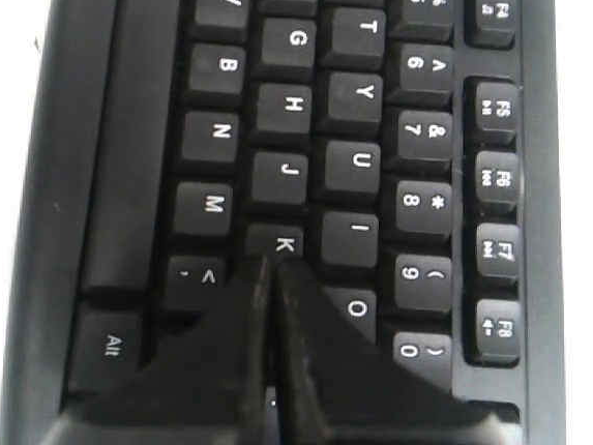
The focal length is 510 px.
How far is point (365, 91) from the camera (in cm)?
14.0
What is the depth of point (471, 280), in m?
0.133
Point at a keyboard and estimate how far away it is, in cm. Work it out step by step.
Position in the image: (339, 108)
Edge pixels: (24, 196), (558, 196)
Span in the image = 558 - 24 = 534 px
Physical span: about 14.5 cm
Depth = focal length * physical span / span in the image = 510 * 14.5 / 534 = 13.8 cm
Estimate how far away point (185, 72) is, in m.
0.140
